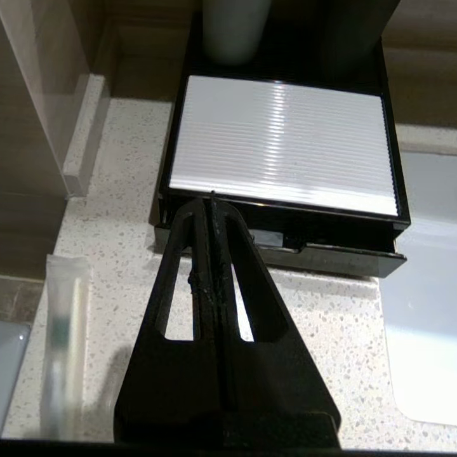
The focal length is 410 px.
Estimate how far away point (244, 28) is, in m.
0.402
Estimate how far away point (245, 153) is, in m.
0.376
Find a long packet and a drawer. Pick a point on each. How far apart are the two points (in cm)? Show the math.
Long packet: pixel (65, 343), depth ~ 34.6 cm
Drawer: pixel (311, 254), depth ~ 35.2 cm
Offset in the image plane ~ 22.2 cm
Depth offset = 35.2 - 34.6 = 0.6 cm
Total distance = sqrt(offset in the image plane**2 + depth offset**2) = sqrt(22.2**2 + 0.6**2) = 22.2 cm
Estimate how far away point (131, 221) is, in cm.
41.8
